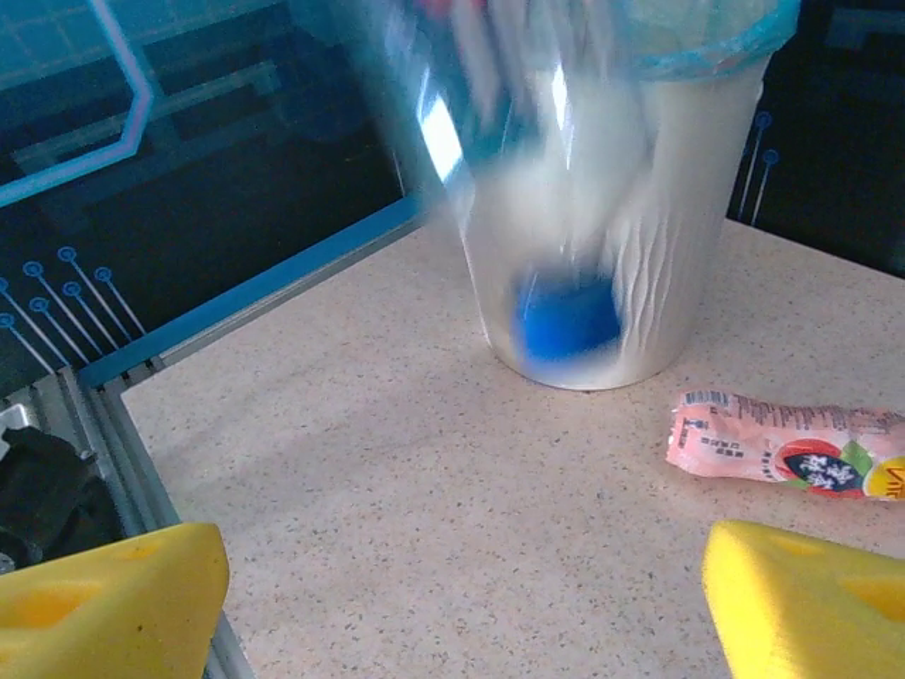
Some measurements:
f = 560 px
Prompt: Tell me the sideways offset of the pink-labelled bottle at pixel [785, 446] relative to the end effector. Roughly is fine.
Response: Right by 24cm.

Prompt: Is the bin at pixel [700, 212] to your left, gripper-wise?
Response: Nope.

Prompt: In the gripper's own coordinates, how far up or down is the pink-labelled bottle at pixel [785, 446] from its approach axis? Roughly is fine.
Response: Down by 17cm.

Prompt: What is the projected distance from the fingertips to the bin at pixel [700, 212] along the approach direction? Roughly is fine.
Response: 34cm.

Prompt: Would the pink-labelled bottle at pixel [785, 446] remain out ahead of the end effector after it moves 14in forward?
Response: Nope.

